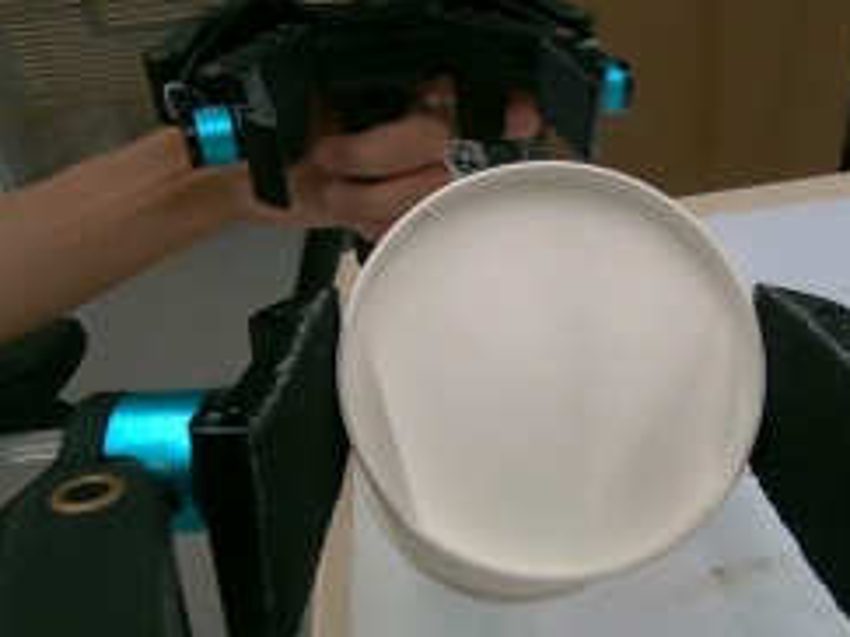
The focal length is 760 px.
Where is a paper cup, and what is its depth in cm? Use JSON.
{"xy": [550, 369], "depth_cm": 10.3}
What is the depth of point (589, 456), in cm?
10.1
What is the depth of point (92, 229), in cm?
34.9
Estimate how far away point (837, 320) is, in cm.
9.7
